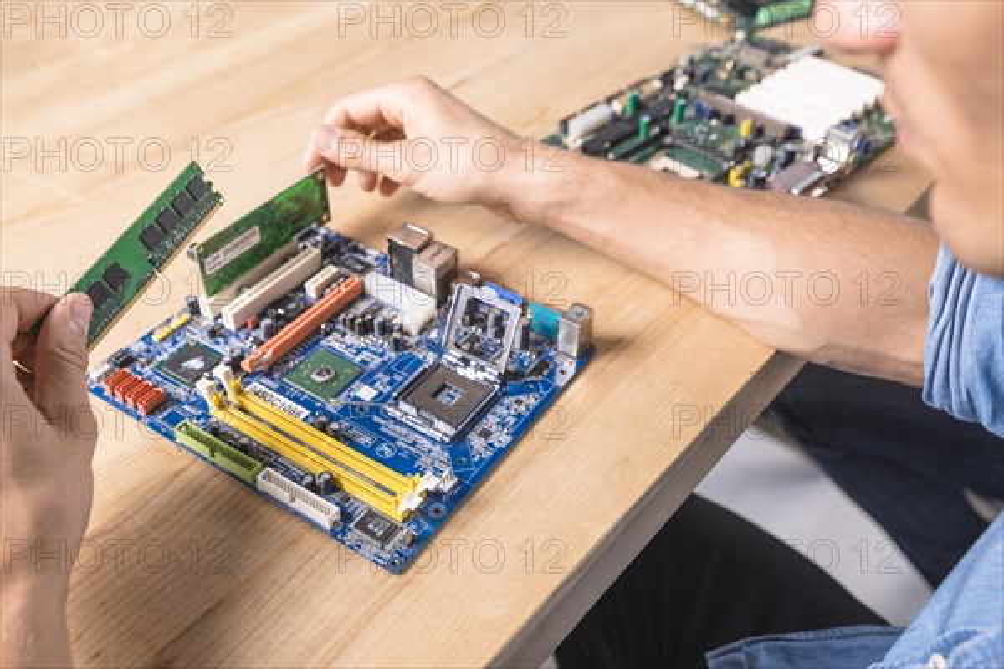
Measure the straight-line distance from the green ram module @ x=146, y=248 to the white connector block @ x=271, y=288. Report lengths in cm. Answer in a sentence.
The straight-line distance between the green ram module @ x=146, y=248 and the white connector block @ x=271, y=288 is 7.6 cm.

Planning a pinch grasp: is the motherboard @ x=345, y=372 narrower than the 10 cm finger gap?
Nope

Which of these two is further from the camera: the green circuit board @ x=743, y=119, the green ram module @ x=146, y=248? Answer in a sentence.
In this photo, of the green circuit board @ x=743, y=119 and the green ram module @ x=146, y=248, the more distant one is the green circuit board.

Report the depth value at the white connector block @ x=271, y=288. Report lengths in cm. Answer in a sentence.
The estimated depth of the white connector block @ x=271, y=288 from the camera is 76.1 cm.

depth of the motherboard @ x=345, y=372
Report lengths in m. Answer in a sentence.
In camera coordinates, the motherboard @ x=345, y=372 has a depth of 0.730 m.

